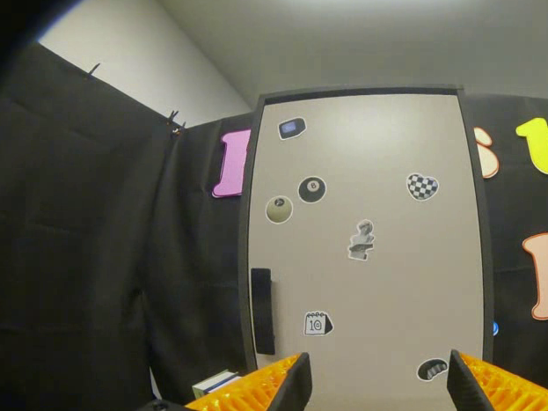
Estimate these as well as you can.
| the shoe cabinet at x=367, y=267 camera range (mm) | 370 |
| viewer distance to the dark handle at x=262, y=311 (mm) | 388 |
| camera-to-surface at x=447, y=322 distance (mm) | 304 |
| the dark handle at x=262, y=311 distance from the shoe cabinet at x=367, y=267 (mm) | 167 |
| the surface at x=355, y=158–the surface at x=528, y=285 distance (mm) | 782 |
| camera-to-surface at x=542, y=330 distance (mm) | 530 |
| the surface at x=152, y=152 / the surface at x=216, y=158 distance (mm) | 346 |
| the surface at x=152, y=152 distance to camera (mm) | 1199 |
